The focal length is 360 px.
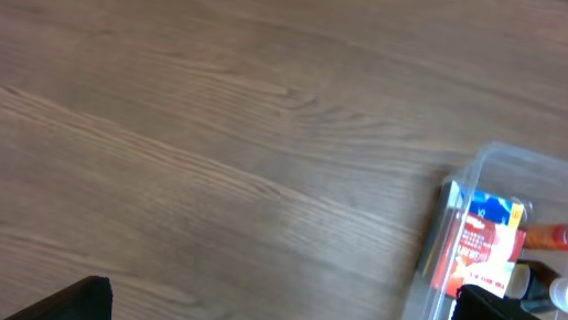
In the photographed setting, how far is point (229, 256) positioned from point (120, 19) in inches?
14.09

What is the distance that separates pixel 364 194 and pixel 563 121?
27.5 cm

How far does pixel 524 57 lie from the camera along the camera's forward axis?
478mm

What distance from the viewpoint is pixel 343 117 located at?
46.3 cm

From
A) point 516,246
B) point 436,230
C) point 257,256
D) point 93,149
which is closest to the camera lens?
point 516,246

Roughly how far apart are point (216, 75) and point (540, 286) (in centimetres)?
43.6

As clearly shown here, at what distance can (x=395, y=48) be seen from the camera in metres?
0.483

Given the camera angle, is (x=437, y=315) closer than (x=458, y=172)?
Yes

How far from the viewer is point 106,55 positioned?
487mm

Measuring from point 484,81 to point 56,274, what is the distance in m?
0.593

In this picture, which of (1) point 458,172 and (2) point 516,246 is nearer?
(2) point 516,246

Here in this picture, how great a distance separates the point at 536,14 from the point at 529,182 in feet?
0.834

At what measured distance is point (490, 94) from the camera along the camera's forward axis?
0.468 meters

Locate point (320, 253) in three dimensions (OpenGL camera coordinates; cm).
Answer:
(4.4, -11.2, -42.7)

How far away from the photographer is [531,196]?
42.6cm

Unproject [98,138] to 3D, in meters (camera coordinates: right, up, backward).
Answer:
(-0.240, 0.028, -0.462)

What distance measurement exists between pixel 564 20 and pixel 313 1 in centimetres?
34.0

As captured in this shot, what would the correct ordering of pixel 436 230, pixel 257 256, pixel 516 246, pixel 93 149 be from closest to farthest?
1. pixel 516 246
2. pixel 436 230
3. pixel 257 256
4. pixel 93 149

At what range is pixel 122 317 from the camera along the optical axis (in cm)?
41.4

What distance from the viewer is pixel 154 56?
0.486m

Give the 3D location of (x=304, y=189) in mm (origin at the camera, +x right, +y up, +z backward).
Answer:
(26, -36, -444)

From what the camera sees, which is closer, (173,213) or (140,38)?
(173,213)

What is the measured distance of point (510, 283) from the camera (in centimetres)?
36.9
